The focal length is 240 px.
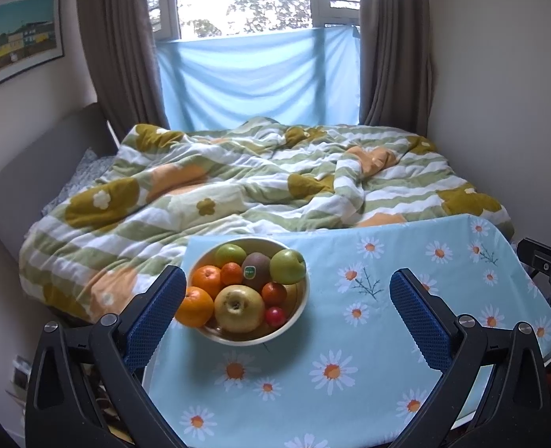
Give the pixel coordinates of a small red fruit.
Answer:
(274, 316)

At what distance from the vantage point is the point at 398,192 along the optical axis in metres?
0.823

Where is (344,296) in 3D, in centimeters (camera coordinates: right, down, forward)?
(10.9, 11.8, 37.0)

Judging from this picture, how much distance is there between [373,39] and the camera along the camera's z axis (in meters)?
0.992

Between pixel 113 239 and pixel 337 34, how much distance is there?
1.590 meters

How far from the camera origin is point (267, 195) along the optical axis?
850mm

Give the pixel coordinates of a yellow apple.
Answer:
[238,308]

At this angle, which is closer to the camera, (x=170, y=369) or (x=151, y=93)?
(x=170, y=369)

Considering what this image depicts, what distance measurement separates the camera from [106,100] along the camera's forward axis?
1146mm

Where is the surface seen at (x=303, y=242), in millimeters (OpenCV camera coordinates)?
(53, 36, 466)

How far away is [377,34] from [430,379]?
59.66 inches

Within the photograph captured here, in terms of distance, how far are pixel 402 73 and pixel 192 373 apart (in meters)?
1.653

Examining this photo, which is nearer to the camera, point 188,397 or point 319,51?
point 188,397

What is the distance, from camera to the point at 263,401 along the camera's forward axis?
10.28 inches

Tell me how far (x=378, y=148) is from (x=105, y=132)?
1655 millimetres

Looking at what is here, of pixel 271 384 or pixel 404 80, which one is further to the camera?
pixel 404 80

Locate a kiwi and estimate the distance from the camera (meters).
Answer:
(256, 271), 0.365 meters

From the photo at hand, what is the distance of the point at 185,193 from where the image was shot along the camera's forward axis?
848 mm

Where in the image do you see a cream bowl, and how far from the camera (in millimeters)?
(299,308), 327 millimeters

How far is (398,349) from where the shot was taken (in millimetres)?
288

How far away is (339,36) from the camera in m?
1.134
